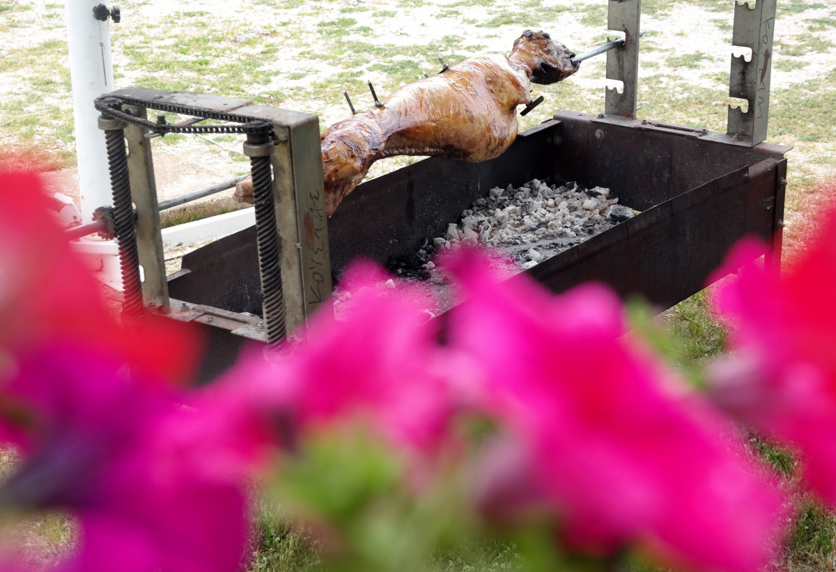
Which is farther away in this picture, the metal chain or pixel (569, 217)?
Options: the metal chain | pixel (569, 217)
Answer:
pixel (569, 217)
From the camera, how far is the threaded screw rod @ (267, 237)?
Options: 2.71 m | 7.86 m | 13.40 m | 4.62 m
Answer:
2.71 m
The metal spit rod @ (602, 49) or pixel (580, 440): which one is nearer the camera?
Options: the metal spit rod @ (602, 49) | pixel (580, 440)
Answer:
pixel (580, 440)
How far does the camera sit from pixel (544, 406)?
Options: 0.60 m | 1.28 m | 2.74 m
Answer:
1.28 m
